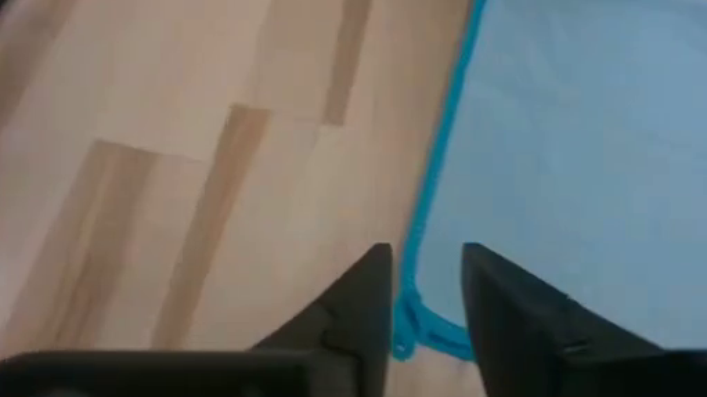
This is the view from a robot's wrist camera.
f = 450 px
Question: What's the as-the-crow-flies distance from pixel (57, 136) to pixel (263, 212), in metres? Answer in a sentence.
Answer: The estimated distance from pixel (263, 212) to pixel (57, 136) is 0.078 metres.

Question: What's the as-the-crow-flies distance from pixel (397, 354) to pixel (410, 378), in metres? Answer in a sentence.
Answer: The estimated distance from pixel (410, 378) to pixel (397, 354) is 0.008 metres.

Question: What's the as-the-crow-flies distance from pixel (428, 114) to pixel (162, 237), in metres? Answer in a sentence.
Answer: The estimated distance from pixel (162, 237) to pixel (428, 114) is 0.108 metres.

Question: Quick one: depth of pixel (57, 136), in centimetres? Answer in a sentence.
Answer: The estimated depth of pixel (57, 136) from the camera is 16.3 centimetres.

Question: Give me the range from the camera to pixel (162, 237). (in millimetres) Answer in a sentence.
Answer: Along the camera's viewing axis, pixel (162, 237) is 154 millimetres out.

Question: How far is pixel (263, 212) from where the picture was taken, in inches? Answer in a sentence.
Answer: The distance from the camera to pixel (263, 212) is 6.3 inches.

